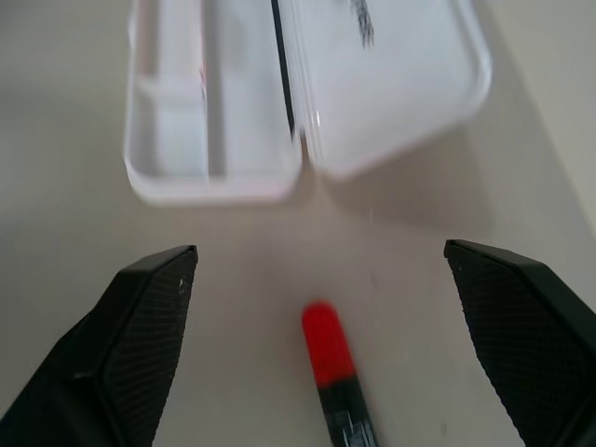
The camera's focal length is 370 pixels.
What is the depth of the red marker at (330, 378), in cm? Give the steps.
Physical size ~ 2.0 cm
Edge pixels: (316, 383), (355, 371)
Apparent size = sqrt((355 - 316)**2 + (383 - 371)**2) = 41 px
Depth = focal length * physical size / apparent size = 370 * 2.0 / 41 = 18.0 cm
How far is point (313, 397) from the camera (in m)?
0.172
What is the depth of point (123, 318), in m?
0.061
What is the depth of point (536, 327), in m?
0.066
